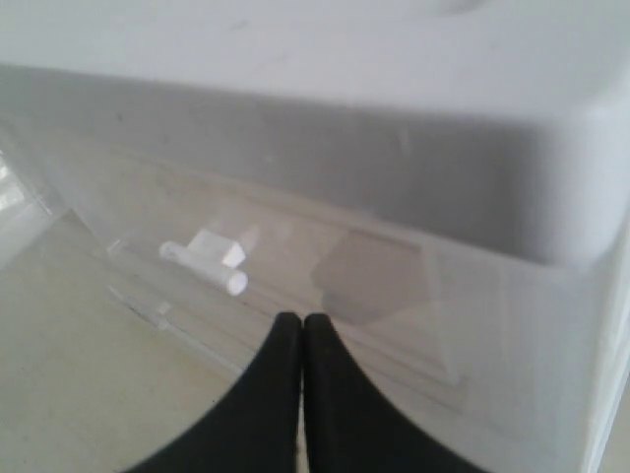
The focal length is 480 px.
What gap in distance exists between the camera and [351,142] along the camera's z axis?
0.194 ft

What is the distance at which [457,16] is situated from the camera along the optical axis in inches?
2.49

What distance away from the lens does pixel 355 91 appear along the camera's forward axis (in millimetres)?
57

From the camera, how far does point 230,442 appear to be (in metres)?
0.07

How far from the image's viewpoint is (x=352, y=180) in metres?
0.06

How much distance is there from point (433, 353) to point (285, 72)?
7.3 cm

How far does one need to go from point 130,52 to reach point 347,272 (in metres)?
0.06

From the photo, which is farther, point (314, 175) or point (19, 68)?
point (19, 68)

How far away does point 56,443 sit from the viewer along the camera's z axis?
0.30m

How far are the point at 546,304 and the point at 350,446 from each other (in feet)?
0.12

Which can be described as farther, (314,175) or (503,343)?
(503,343)

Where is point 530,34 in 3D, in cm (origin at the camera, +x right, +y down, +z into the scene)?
(2.4, -2.0, 5.5)

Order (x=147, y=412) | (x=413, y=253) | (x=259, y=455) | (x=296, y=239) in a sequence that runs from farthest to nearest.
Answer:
(x=147, y=412) > (x=296, y=239) > (x=413, y=253) > (x=259, y=455)

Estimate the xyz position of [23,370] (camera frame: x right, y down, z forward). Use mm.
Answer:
(-208, 109, 351)

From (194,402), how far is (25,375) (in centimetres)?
14.4

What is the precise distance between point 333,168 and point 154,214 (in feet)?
0.37

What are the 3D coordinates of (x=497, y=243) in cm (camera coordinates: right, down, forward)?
(2.1, 0.3, 5.5)

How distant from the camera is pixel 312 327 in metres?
0.10

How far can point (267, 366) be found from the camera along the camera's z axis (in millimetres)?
89

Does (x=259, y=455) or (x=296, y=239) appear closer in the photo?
(x=259, y=455)

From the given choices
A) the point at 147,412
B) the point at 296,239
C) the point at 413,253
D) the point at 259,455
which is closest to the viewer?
the point at 259,455

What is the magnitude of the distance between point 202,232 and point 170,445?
0.271 ft

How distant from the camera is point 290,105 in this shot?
0.204ft
